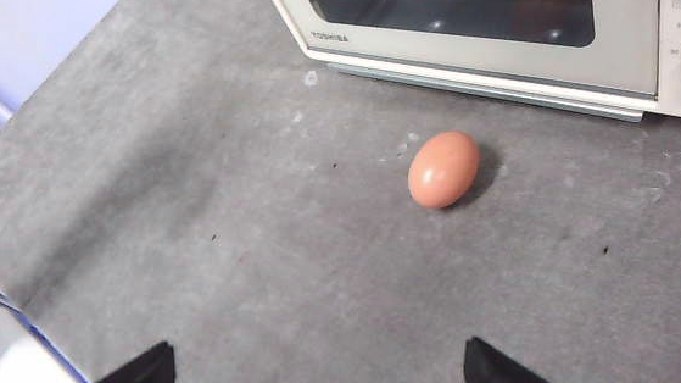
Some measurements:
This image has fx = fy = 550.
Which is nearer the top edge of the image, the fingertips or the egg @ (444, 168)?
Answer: the egg @ (444, 168)
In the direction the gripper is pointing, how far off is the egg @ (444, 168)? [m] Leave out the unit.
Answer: 0.250
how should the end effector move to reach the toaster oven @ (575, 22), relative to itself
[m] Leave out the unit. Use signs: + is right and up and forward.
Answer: 0.144, 0.066, 0.228
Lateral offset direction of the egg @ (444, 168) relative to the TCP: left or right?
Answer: right
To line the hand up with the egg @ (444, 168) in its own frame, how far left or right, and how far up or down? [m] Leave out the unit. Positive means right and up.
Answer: 0.083, -0.025
